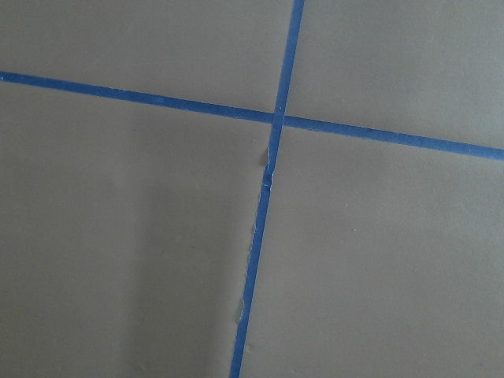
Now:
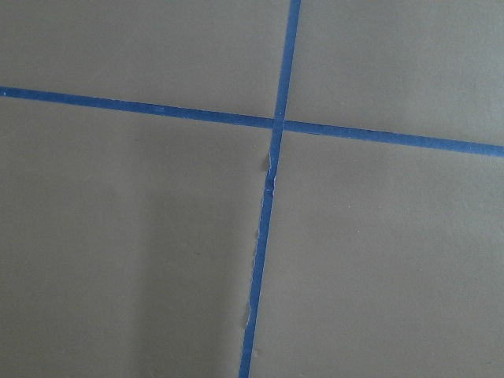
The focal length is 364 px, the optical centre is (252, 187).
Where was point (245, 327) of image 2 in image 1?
[238, 322]
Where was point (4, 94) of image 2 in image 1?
[1, 79]
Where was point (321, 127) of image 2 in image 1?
[321, 123]
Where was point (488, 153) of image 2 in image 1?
[487, 156]
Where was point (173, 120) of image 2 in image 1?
[172, 112]
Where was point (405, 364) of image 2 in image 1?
[397, 363]
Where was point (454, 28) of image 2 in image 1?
[458, 29]
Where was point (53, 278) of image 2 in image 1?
[45, 267]
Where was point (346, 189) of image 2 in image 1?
[343, 187]
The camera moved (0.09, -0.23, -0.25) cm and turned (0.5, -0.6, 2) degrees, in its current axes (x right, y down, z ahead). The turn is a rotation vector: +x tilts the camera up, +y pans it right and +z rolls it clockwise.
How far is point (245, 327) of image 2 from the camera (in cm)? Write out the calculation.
Same point in image 1: (238, 322)
Lens distortion: small
Corrected for the turn = (238, 322) rotated by (-0.5, 0.6, -2) degrees = (247, 326)
Parallax in x = 247 − 245 = 2 px, too small to triangulate
Depth ≈ 36.8 cm
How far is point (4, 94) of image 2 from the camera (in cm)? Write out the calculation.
Same point in image 1: (1, 79)
Lens distortion: small
Corrected for the turn = (1, 79) rotated by (-0.5, 0.6, -2) degrees = (4, 92)
Parallax in y = 92 − 94 = -2 px, too small to triangulate
Depth ≈ 38.2 cm
